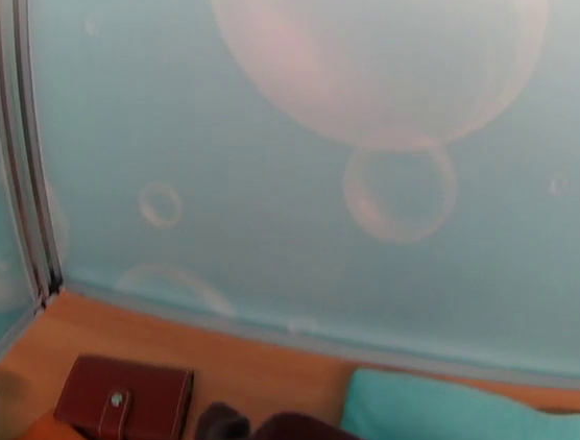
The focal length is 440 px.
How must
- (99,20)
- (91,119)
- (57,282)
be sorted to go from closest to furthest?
1. (99,20)
2. (91,119)
3. (57,282)

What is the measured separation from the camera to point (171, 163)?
1.337 feet

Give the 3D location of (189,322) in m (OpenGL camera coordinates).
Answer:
(-0.105, -0.108, -0.445)

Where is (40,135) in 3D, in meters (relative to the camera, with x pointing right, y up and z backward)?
(-0.271, 0.099, -0.419)

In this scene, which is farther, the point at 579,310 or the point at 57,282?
the point at 57,282

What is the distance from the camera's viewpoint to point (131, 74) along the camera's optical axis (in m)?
0.374

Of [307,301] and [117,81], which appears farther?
[307,301]

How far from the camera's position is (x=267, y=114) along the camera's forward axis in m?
0.371

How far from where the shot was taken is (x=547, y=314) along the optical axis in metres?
0.396

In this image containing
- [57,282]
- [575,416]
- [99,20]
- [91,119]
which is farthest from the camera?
[57,282]

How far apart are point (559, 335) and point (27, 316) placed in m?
0.627

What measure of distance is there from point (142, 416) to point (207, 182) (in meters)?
0.220

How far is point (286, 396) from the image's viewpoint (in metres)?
0.359

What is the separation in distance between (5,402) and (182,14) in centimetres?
37.9

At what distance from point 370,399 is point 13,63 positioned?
461 millimetres

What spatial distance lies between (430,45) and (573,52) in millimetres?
136

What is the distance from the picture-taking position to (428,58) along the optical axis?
0.324 metres

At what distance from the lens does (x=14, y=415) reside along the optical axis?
0.290 m

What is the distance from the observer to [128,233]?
1.484 ft

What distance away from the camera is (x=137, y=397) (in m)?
0.313

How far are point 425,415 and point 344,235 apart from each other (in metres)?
0.179

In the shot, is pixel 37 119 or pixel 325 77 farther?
pixel 37 119

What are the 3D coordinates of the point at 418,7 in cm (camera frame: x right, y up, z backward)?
(10.7, 17.0, -30.7)
